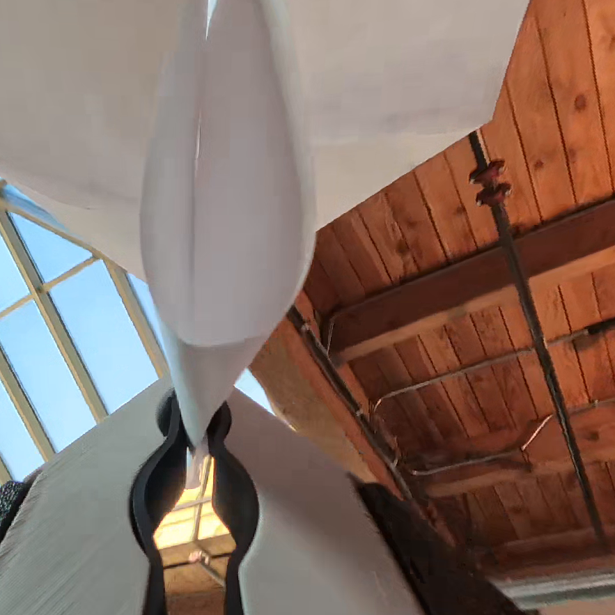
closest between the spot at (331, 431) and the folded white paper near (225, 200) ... the folded white paper near (225, 200)
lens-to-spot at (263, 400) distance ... 4.23 m
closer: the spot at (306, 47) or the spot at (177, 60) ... the spot at (177, 60)
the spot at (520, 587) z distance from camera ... 3.10 m
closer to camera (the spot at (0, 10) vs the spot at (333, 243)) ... the spot at (0, 10)
